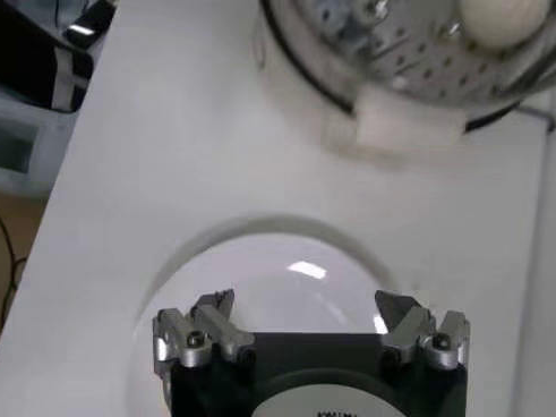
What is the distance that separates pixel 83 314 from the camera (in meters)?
0.411

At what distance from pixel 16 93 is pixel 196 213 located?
0.721 meters

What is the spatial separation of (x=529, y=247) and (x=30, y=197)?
1156mm

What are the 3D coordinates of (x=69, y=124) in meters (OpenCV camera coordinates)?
(-0.526, -0.213, 0.946)

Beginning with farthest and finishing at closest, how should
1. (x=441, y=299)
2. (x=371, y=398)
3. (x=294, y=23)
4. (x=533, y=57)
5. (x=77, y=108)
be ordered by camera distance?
1. (x=77, y=108)
2. (x=441, y=299)
3. (x=533, y=57)
4. (x=294, y=23)
5. (x=371, y=398)

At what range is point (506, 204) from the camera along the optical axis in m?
0.477

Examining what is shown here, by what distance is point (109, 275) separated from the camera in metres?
0.419

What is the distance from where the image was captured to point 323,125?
46.7cm

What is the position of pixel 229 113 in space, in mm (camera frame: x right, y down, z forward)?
(-60, -116, 459)

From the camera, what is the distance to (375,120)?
0.877 ft

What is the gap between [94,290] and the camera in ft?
1.363

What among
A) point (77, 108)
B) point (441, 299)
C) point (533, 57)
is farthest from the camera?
point (77, 108)

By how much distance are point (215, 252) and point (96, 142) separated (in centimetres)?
19.3

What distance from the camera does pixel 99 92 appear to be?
0.448 metres

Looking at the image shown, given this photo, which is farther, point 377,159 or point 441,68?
point 377,159

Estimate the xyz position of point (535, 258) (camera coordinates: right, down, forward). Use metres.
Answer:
(0.335, 0.066, 0.470)

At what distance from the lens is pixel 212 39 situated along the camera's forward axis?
1.540 feet

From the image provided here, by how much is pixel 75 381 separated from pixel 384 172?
1.400ft

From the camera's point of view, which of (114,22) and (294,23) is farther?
(114,22)

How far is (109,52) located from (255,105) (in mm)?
188

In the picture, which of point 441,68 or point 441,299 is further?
point 441,299

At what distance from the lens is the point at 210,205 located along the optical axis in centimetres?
44.1

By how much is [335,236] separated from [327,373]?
323 mm
